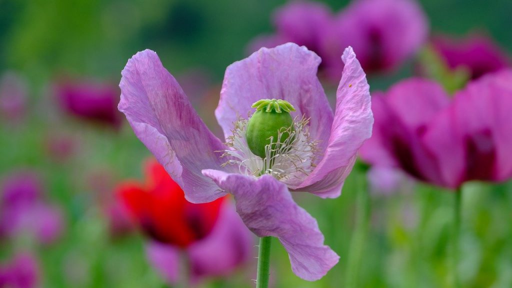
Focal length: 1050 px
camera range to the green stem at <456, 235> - 48.1 cm
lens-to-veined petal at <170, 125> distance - 39.5 cm
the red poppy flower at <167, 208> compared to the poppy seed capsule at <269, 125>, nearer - the poppy seed capsule
